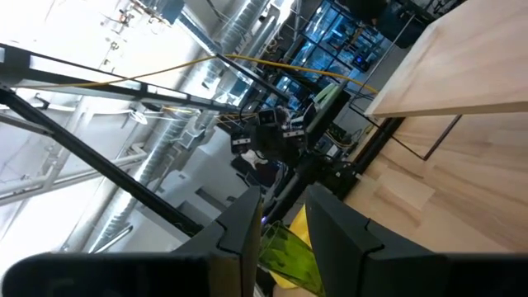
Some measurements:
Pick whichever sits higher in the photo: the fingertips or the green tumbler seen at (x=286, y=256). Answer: The fingertips
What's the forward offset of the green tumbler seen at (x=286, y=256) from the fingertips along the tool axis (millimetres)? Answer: About 294mm
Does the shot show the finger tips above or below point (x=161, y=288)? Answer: Above
